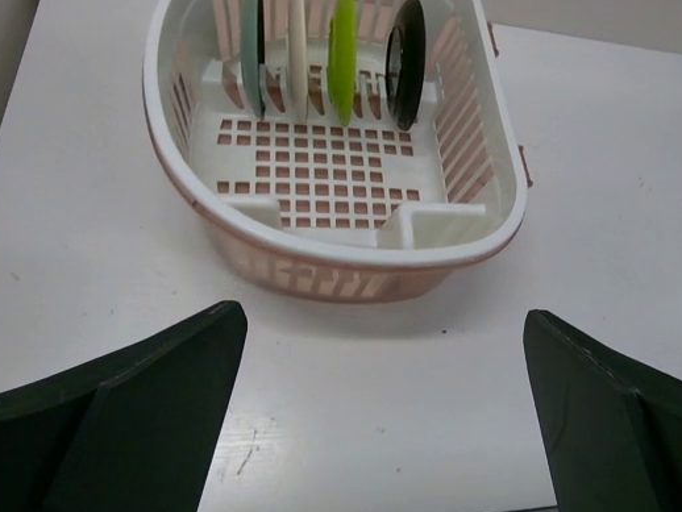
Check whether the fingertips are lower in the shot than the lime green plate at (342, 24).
Yes.
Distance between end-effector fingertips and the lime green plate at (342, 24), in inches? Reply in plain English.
It's 17.6 inches.
